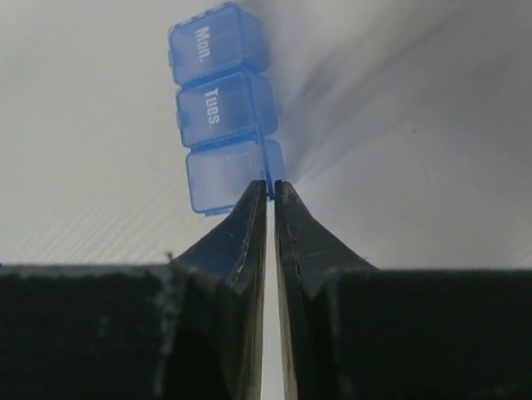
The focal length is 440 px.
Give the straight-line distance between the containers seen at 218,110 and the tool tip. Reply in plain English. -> 4.7 cm away.
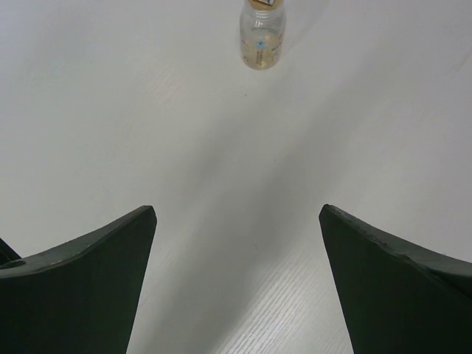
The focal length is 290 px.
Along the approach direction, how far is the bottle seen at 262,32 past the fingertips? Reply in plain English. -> Roughly 23.1 cm ahead of the tips.
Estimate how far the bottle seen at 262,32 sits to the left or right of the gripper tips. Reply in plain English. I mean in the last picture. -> My estimate is 2.5 cm to the right.
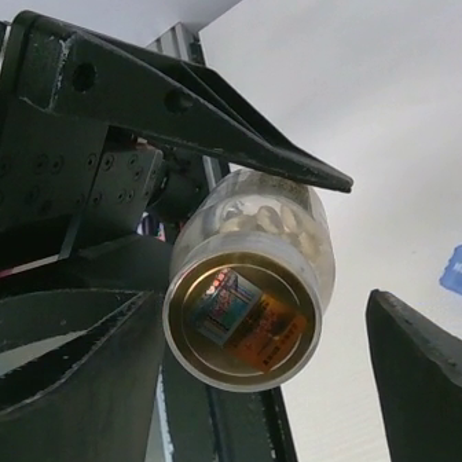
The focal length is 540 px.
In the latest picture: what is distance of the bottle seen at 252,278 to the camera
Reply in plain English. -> The camera is 13.2 cm from the bottle seen at 252,278.
